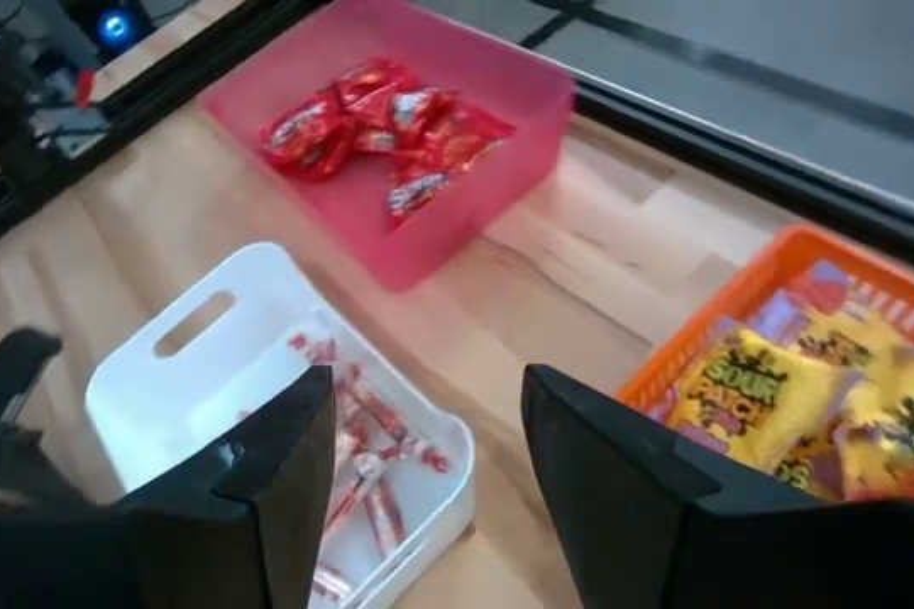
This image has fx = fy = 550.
Input: Hooking the yellow wrapper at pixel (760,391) and towing it rightward across the picture would take it which way, toward the centre or away from the centre?
Output: away from the centre
Input: If a tag for the gripper must sit beside it facing away from the yellow wrapper, should it go on the gripper's right or left side?
Output: left
